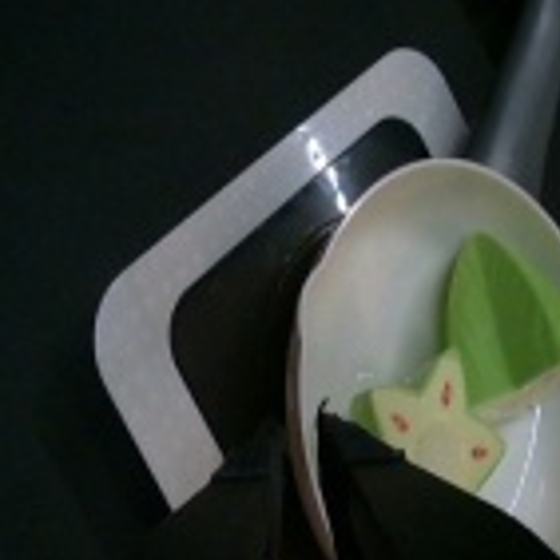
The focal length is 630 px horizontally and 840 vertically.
### Under 10 inches from the camera, the point at [144, 407]? Yes or no?
Yes.

### Which is farther out, the point at [446, 49] or the point at [41, 172]?
point at [446, 49]

### I want to know how far the point at [21, 462] is from the camera. Report lengths in inches. Round it. Just the number.
8

